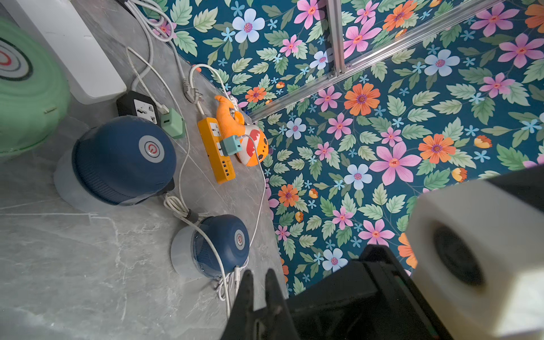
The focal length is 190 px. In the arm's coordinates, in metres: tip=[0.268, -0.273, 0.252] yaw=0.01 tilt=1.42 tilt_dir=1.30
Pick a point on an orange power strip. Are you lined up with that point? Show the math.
Orange power strip: pixel (208, 126)
Where the gripper would land if lowered vertically: (263, 278)
Offset right in the picture ≈ 0.075 m (measured in the arm's xy plane; from this camera angle, the point appears left of the landing spot)
Offset up in the picture ≈ 0.373 m
Picture right, in the arm's axes = (cos(yaw), sin(yaw)) = (cos(0.01), sin(0.01)) = (1.000, 0.010)
Picture up, in the arm's axes = (-sin(yaw), cos(yaw)) = (-0.010, 1.000)
Move = offset right × picture right + offset up × picture up = 0.075 × (1.000, 0.010) + 0.373 × (-0.010, 1.000) = (0.071, 0.374) m
Goal = tip + move = (0.268, -0.273) + (0.071, 0.374) = (0.339, 0.101) m
Length of the move = √(0.071² + 0.374²) = 0.381 m
Lined up (within 0.02 m)? 0.381 ≥ 0.02, so no
